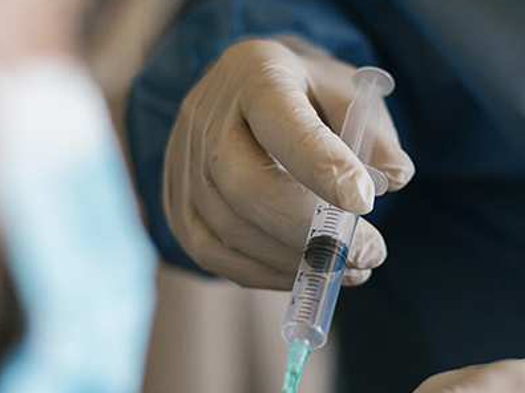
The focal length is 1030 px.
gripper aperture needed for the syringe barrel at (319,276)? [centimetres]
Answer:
1.7 centimetres, roughly.
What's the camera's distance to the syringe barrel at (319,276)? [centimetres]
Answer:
About 40.8 centimetres.
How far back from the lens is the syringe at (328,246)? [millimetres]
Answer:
Around 417 millimetres.
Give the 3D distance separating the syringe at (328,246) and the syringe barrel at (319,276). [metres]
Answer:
Close to 0.015 metres.
